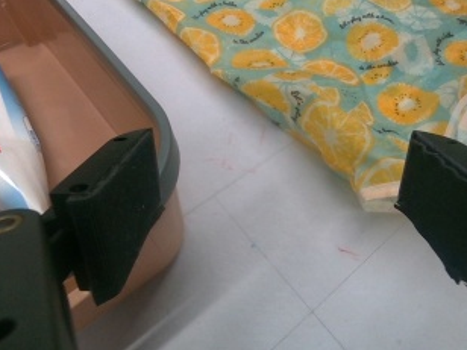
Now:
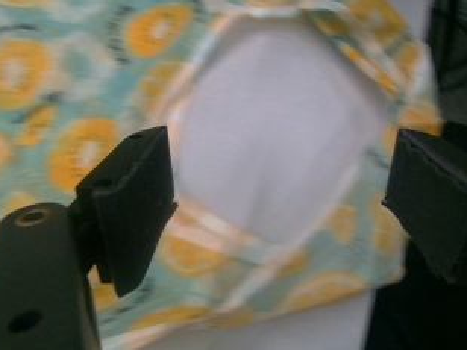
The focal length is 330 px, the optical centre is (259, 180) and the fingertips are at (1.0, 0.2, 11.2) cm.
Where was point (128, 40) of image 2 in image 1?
[446, 52]
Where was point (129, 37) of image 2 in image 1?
[447, 51]
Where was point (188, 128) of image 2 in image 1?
out of view
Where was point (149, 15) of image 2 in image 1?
[466, 44]
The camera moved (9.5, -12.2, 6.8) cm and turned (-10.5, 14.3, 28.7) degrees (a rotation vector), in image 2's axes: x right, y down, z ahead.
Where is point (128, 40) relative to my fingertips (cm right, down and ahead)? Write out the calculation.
In image 1: (446, 52)
Lens distortion: small
Corrected for the turn = (446, 52) rotated by (10.5, -14.3, -28.7) degrees = (268, -67)
Shift in x = 268 − 128 = 140 px
Pixels from centre = 268 − 259 = 9 px
Depth = (focal length × move right − pixels from centre × move ahead) / shift = (330 × 9.5 − 9 × 6.8) / 140 = (3135 − 61.2) / 140 = 3073.8 / 140 = 22.0 cm
Right of the camera ≈ -8.8 cm
Down from the camera ≈ -9.5 cm
From the fingertips = (right, down, depth) − fingertips = (-8.8, -9.5, 22.0) − (1.0, 0.2, 11.2) = (-9.8, -9.7, 10.8) cm
Between the fingers? no
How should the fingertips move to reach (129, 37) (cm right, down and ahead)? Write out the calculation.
In image 1: (447, 51)
Lens distortion: small
Corrected for the turn = (447, 51) rotated by (10.5, -14.3, -28.7) degrees = (268, -68)
Shift in x = 268 − 129 = 139 px
Pixels from centre = 268 − 259 = 9 px
Depth = (focal length × move right − pixels from centre × move ahead) / shift = (330 × 9.5 − 9 × 6.8) / 139 = (3135 − 61.2) / 139 = 3073.8 / 139 = 22.1 cm
Right of the camera = (x − centre x) × depth / focal length = (129 − 259) × 22.1 / 330 = -8.7 cm
Down from the camera = (y − centre y) × depth / focal length = (37 − 180) × 22.1 / 330 = -9.6 cm
From the fingertips = (right, down, depth) − fingertips = (-8.7, -9.6, 22.1) − (1.0, 0.2, 11.2) = (-9.7, -9.8, 10.9) cm
Between the fingers? no
